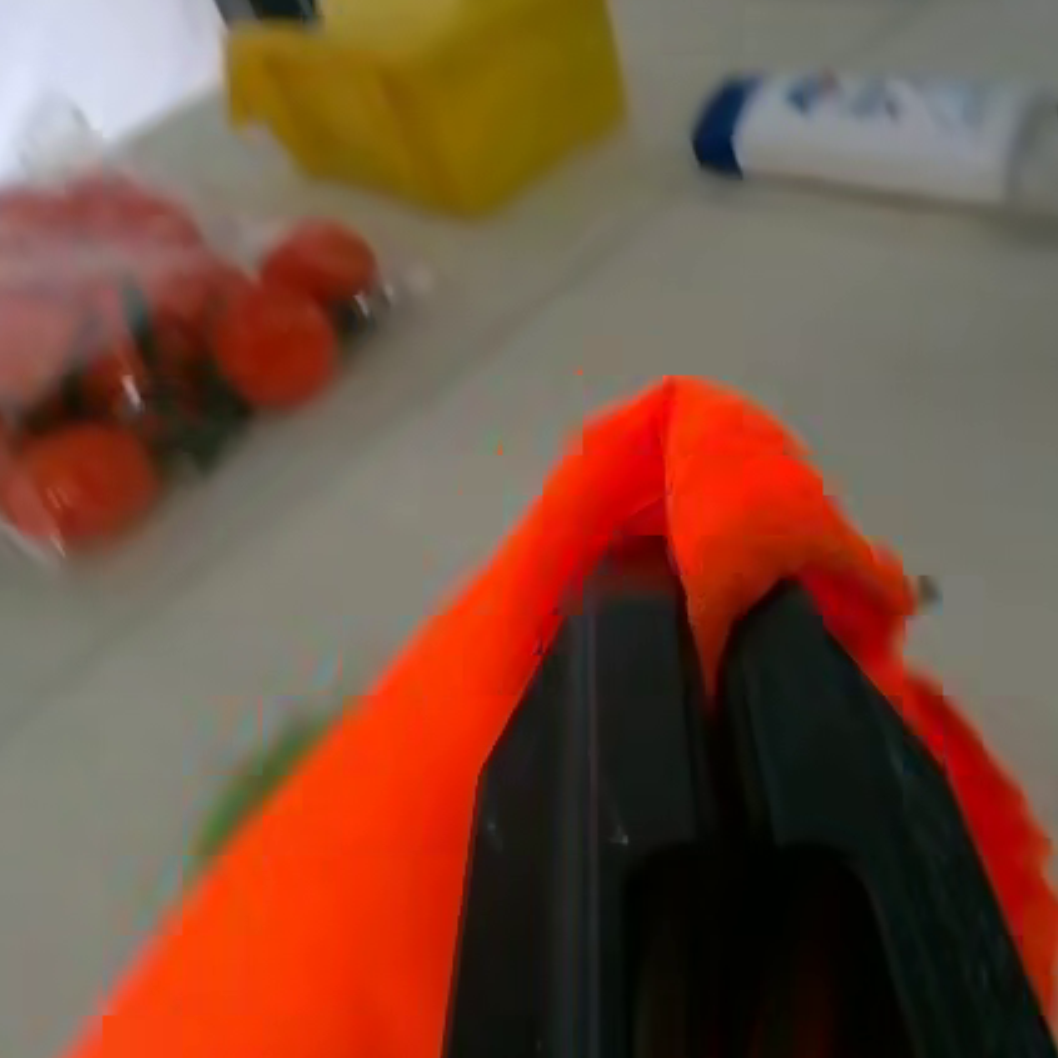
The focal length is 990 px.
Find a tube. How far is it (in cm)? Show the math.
Position in the image: (884, 133)
Opposite edges: (860, 188), (872, 76)
Size in pixels = √((872 − 860)² + (188 − 76)²) = 113 px
Real size ≈ 4.0 cm
Depth = focal length × real size ÷ size in pixels = 990 × 4.0 ÷ 113 = 35.0 cm
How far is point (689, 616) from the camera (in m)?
0.071
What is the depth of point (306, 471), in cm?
30.9
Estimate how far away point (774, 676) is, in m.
0.066
